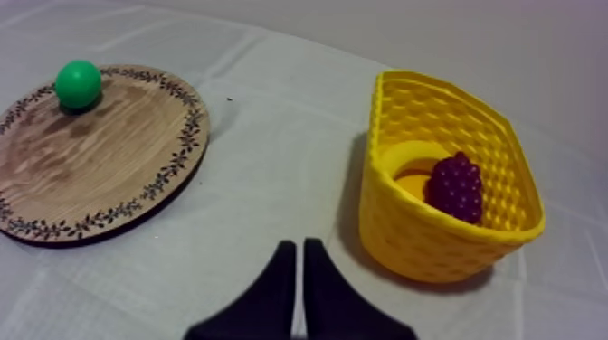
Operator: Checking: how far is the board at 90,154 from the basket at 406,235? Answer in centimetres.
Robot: approximately 33.3 centimeters
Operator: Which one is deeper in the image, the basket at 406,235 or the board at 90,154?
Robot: the board
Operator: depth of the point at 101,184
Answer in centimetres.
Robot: approximately 30.6 centimeters
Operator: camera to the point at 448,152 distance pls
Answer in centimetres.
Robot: approximately 41.9 centimeters
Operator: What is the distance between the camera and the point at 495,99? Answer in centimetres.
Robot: approximately 60.5 centimeters
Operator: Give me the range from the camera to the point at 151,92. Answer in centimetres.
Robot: approximately 41.9 centimeters
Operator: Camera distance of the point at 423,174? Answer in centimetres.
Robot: approximately 41.3 centimeters
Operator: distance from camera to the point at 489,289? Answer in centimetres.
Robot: approximately 32.4 centimeters
